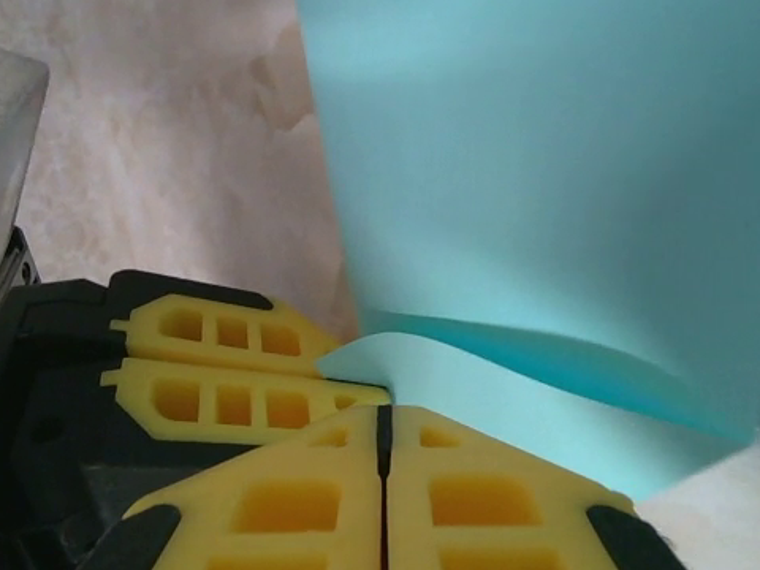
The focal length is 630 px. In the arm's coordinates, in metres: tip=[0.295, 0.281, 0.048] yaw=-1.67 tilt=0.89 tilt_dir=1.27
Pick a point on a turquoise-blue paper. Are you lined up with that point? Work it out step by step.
Turquoise-blue paper: pixel (550, 5)
Where the gripper would land if lowered straight down: (542, 354)
Error right in the image ≈ -0.003 m
Error up in the image ≈ 0.063 m
Image right, in the arm's axes = (cos(yaw), sin(yaw)) = (cos(-1.67), sin(-1.67)) = (-0.099, -0.995)
Image up, in the arm's axes = (-sin(yaw), cos(yaw)) = (0.995, -0.099)
Move = error right × image right + error up × image up = -0.003 × (-0.099, -0.995) + 0.063 × (0.995, -0.099) = (0.063, -0.003) m
Target = tip + move = (0.295, 0.281) + (0.063, -0.003) = (0.358, 0.278) m
Length of the move = √(0.063² + (-0.003)²) = 0.063 m
Lined up (within 0.02 m)? 0.063 ≥ 0.02, so no
